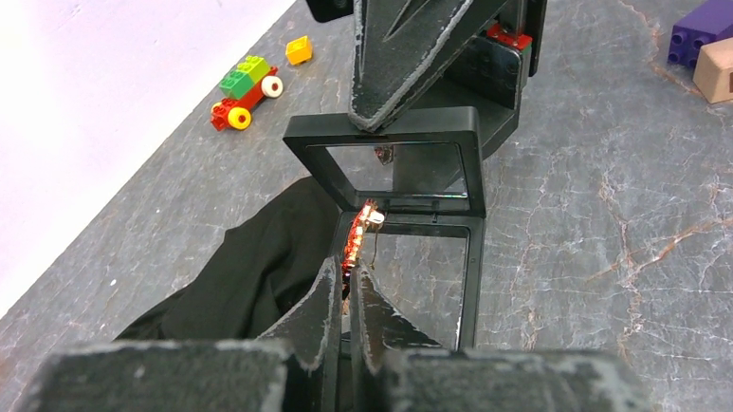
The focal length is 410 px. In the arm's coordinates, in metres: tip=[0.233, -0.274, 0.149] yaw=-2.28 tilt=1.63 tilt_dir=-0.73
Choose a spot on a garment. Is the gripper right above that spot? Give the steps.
Garment: pixel (254, 280)
Where the gripper would land: (448, 393)
Gap right in the image ~ -0.121 m
Gap up in the image ~ 0.087 m
Image right, in the arm's axes = (cos(yaw), sin(yaw)) = (cos(-2.28), sin(-2.28)) = (-0.651, -0.759)
Image up, in the arm's axes = (-sin(yaw), cos(yaw)) = (0.759, -0.651)
Move = gap right * image right + gap up * image up = -0.121 * (-0.651, -0.759) + 0.087 * (0.759, -0.651) = (0.145, 0.035) m
Target = tip + move = (0.233, -0.274) + (0.145, 0.035) = (0.378, -0.239) m
Length of the move = sqrt(0.145**2 + 0.035**2) = 0.149 m
Lined up (within 0.02 m)? 0.149 >= 0.02, so no
